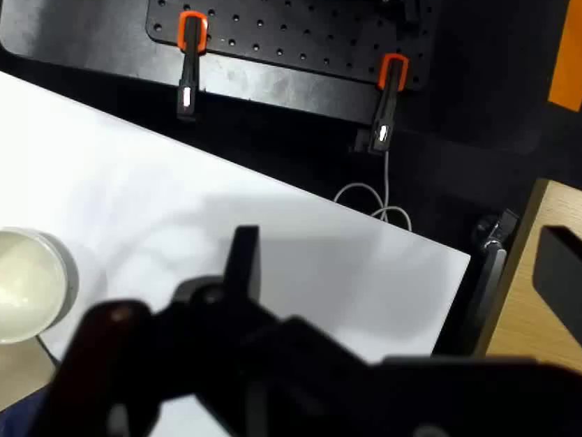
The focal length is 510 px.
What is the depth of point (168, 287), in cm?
64.3
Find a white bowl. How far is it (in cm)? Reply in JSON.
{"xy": [3, 278], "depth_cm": 59.9}
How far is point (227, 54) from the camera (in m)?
0.600
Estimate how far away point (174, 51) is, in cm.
60.6
